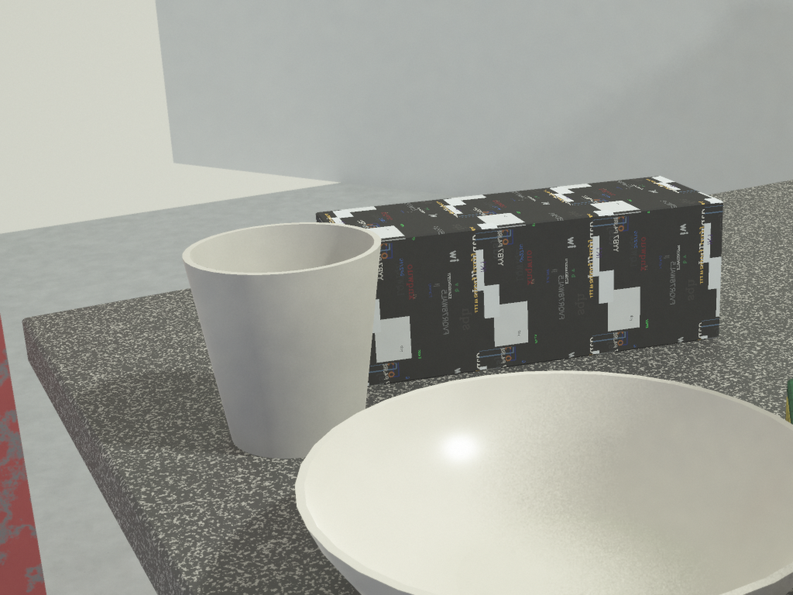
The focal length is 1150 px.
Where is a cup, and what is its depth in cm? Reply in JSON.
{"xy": [286, 328], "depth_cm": 46.2}
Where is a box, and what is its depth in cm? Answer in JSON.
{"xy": [540, 275], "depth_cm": 56.7}
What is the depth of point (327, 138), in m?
5.19
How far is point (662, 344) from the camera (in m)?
0.59
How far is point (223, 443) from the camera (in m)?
0.51
